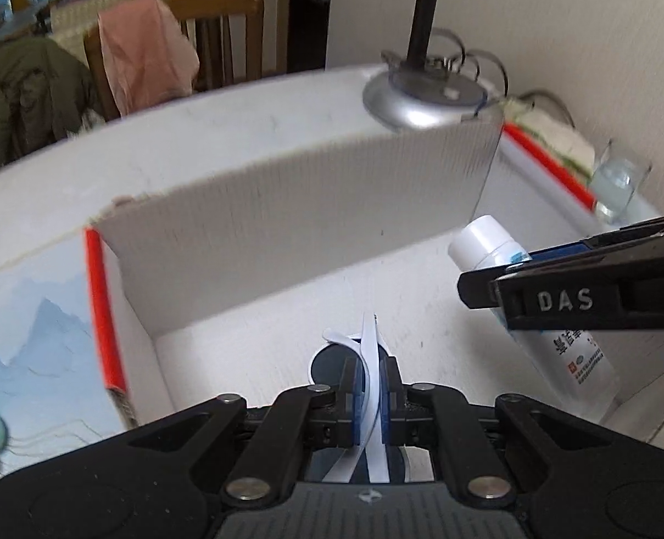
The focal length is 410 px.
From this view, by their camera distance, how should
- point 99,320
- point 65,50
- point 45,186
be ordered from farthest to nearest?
point 65,50
point 45,186
point 99,320

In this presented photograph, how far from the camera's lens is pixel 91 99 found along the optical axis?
2.828ft

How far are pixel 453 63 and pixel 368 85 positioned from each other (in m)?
0.150

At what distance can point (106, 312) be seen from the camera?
15.3 cm

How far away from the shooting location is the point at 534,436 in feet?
0.230

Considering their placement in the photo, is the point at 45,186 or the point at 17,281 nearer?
the point at 17,281

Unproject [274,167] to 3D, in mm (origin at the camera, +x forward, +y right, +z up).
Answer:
(216, -31, 55)

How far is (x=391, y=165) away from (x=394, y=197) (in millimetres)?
29

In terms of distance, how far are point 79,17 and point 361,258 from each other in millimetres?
2341

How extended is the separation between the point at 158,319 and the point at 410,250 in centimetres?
19.5

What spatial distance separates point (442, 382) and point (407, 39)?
744 millimetres

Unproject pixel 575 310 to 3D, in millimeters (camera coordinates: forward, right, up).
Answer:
(108, 73, -13)

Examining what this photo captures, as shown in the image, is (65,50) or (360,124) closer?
(360,124)

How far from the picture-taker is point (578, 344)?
0.156m

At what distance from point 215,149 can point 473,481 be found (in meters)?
0.405

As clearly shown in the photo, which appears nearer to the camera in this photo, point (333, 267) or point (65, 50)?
point (333, 267)

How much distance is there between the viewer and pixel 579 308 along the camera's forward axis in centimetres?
10.7

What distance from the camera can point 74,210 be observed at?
0.338 m

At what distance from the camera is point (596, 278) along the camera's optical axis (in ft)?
0.326

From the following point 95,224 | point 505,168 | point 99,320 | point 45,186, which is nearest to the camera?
point 99,320

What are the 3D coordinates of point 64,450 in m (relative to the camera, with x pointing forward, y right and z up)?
(0.205, -0.175, -0.115)

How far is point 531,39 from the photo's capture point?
51.2cm

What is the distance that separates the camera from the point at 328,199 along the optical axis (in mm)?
250
